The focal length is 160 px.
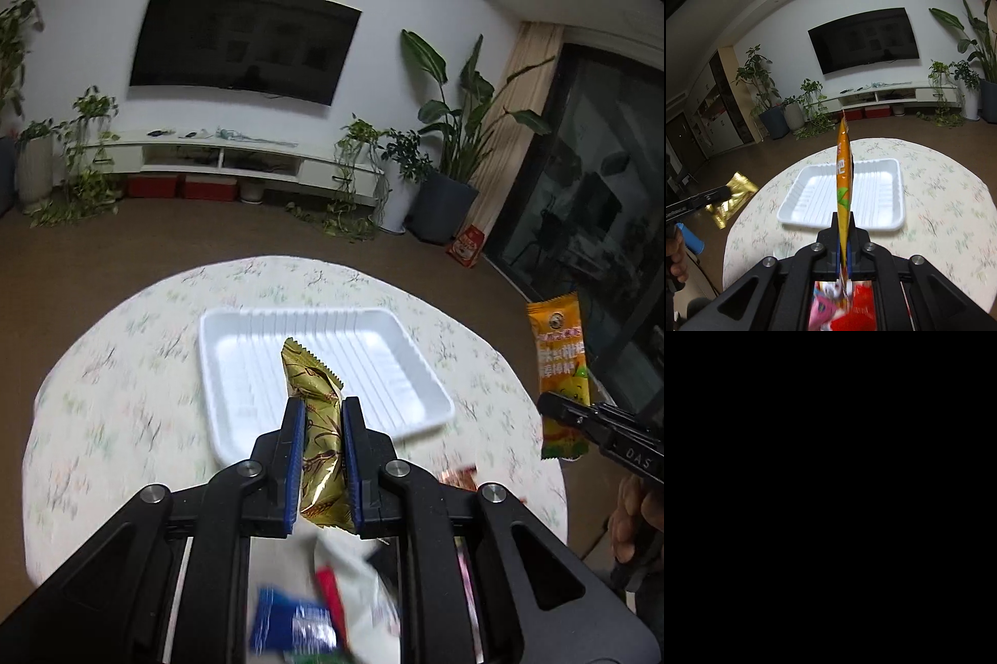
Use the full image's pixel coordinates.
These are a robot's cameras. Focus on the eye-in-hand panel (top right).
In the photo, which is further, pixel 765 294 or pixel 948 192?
pixel 948 192

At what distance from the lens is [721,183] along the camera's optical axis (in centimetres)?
196.6

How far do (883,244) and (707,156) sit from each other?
5.318m

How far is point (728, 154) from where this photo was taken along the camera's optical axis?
3203 millimetres

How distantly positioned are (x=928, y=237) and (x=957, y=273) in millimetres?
83

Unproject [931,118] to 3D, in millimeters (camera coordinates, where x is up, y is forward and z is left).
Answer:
(612, 1611, -1234)

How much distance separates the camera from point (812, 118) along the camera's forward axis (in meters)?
2.246

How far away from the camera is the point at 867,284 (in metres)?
0.159

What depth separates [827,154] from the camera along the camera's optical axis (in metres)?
0.557

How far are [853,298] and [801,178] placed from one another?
350 mm

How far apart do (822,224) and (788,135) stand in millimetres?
2548

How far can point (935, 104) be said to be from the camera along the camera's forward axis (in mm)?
1710

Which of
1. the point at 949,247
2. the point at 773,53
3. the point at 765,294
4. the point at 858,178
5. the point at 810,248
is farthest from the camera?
the point at 773,53

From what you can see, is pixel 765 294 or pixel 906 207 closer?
pixel 765 294

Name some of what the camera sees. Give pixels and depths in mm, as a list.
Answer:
- round tabletop (943, 193): 255 mm
- tray (876, 193): 332 mm

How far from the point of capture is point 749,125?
263.1cm

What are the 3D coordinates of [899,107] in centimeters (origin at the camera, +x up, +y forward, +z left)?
(78.8, 185.4, -90.1)

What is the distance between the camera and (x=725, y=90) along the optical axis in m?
2.280
